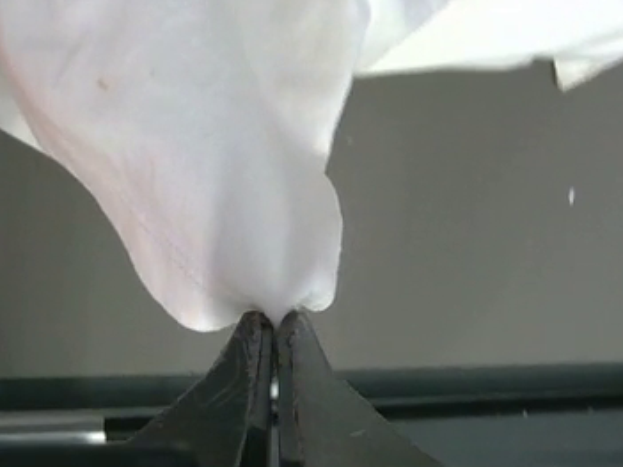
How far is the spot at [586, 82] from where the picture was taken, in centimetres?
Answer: 37.6 cm
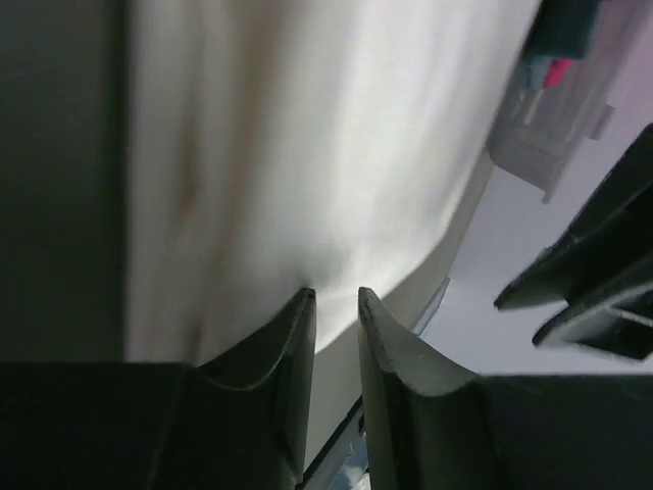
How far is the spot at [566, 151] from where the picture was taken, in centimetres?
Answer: 42.8 cm
